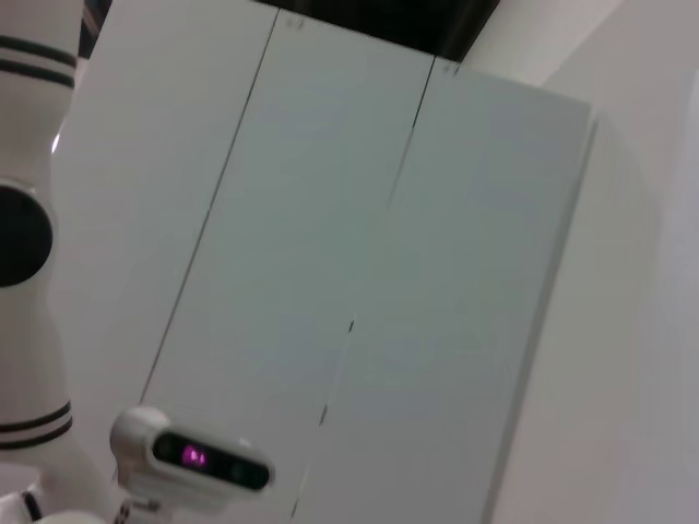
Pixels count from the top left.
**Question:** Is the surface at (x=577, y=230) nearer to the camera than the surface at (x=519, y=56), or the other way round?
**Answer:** surface at (x=577, y=230)

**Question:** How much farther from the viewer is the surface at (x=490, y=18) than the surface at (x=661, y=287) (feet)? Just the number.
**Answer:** 5.3

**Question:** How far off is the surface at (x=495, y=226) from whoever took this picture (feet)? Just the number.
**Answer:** 4.5

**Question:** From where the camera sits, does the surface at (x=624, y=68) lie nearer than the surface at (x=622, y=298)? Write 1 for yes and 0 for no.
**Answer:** 0

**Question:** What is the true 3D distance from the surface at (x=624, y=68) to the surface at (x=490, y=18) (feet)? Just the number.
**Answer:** 4.5

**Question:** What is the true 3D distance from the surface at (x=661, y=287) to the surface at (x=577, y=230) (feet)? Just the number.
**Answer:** 1.2

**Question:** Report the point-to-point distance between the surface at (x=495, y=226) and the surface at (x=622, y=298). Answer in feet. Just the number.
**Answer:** 1.2

